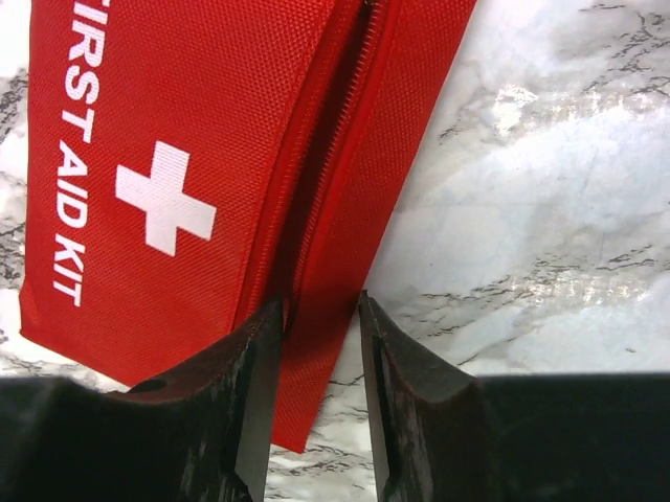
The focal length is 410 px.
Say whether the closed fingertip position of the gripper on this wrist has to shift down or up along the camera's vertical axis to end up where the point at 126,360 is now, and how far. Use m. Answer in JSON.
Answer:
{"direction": "down", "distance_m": 0.024}

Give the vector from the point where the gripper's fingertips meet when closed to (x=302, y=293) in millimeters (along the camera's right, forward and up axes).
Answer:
(-6, -10, 6)

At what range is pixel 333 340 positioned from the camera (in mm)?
154

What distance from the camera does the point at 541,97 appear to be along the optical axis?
0.119 m

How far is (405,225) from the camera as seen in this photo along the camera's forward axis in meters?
0.140

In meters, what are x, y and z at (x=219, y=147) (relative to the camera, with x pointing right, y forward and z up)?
(-0.035, 0.121, 0.031)

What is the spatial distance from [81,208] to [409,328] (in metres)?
0.125

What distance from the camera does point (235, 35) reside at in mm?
111

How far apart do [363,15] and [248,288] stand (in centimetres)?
8.8

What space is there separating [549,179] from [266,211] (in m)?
0.087

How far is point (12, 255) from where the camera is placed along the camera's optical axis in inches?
7.51

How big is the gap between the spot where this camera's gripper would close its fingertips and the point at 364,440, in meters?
0.067

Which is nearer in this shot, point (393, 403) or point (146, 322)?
point (393, 403)

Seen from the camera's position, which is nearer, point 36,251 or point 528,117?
point 528,117

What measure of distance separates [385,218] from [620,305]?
0.081 meters

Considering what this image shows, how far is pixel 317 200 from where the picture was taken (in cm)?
12.6

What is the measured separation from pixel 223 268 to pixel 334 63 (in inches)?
2.81

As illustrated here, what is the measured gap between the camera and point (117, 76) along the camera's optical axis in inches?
4.84

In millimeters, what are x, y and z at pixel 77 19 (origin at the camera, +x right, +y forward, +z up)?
(-77, 121, 70)

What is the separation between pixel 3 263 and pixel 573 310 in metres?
0.245

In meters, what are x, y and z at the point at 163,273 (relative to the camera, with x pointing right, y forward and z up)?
(-0.060, 0.142, -0.007)

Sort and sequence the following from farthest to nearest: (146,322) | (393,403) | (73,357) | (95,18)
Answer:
(73,357)
(146,322)
(95,18)
(393,403)

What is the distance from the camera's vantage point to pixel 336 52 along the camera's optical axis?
0.110 metres

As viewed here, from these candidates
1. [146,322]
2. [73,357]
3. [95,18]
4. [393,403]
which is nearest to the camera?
[393,403]

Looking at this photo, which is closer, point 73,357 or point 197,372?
point 197,372

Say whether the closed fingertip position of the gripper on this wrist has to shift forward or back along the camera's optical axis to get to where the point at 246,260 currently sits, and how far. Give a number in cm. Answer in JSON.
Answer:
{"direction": "back", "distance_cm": 1.8}

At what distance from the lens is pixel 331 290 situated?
142 millimetres
